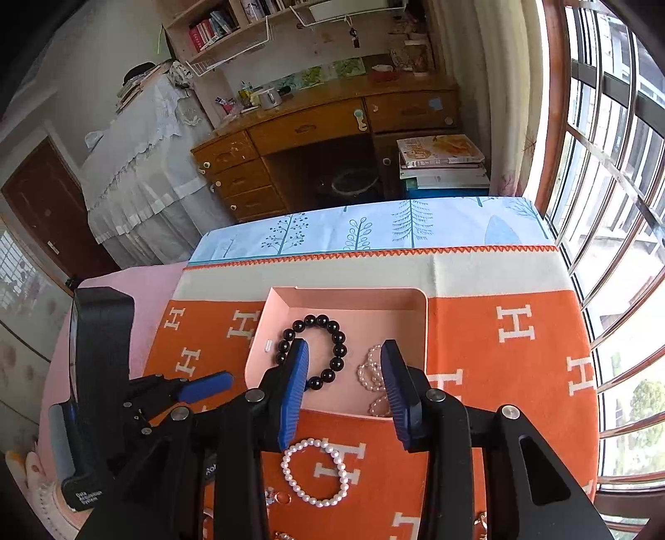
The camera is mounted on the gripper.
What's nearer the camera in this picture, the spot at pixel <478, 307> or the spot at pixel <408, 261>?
spot at pixel <478, 307>
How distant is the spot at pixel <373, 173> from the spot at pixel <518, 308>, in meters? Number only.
1.143
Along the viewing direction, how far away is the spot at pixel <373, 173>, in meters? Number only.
1.220
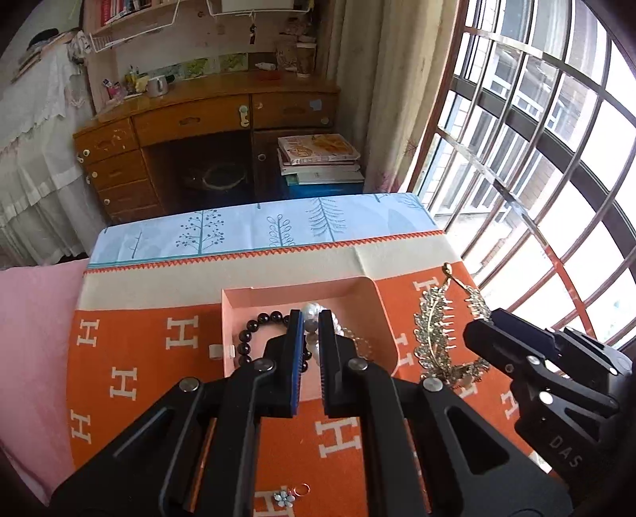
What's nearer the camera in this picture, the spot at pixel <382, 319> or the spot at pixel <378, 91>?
spot at pixel <382, 319>
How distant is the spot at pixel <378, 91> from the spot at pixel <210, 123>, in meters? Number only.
0.639
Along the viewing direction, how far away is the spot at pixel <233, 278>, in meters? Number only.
0.324
